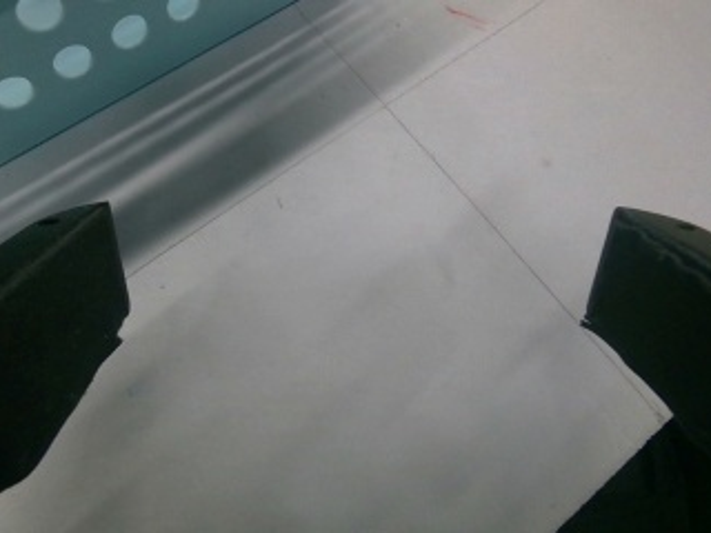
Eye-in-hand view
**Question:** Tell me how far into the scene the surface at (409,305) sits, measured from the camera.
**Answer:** 12.1 centimetres from the camera.

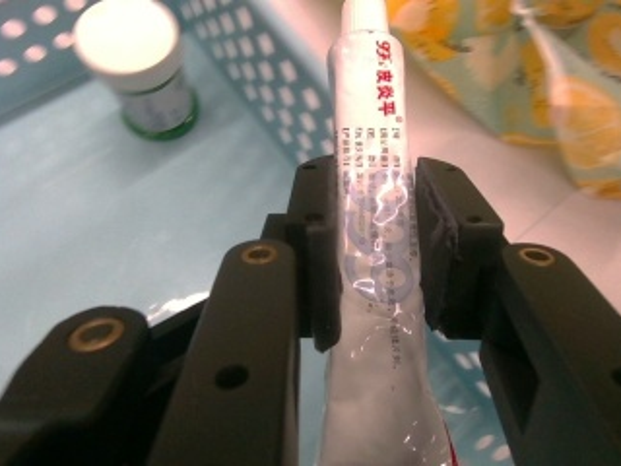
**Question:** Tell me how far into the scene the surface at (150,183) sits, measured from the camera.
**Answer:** 22.0 centimetres from the camera.

